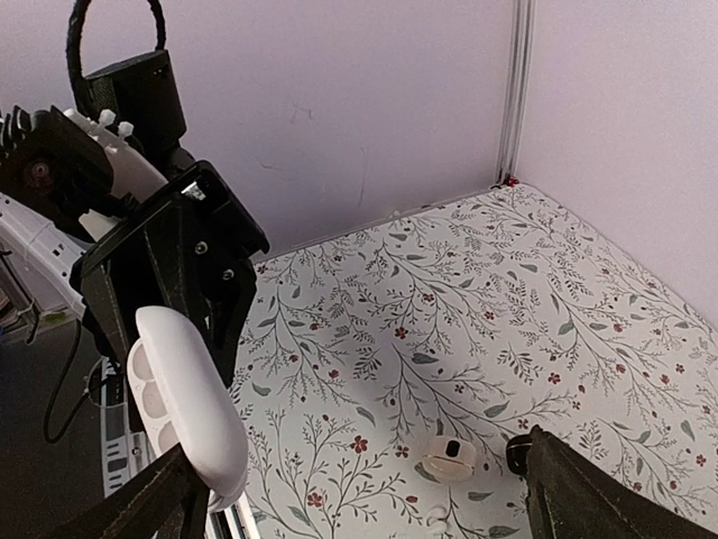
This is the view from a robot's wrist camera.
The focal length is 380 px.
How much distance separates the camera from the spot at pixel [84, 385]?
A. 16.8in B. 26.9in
A.
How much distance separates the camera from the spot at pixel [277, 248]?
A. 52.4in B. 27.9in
B.
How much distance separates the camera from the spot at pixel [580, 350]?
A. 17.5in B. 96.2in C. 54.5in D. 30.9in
A.
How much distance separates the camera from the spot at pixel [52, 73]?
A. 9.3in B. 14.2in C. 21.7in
B.
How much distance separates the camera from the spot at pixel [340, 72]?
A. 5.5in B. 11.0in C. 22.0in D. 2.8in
C.
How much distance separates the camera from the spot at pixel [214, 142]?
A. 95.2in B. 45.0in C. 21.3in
C.
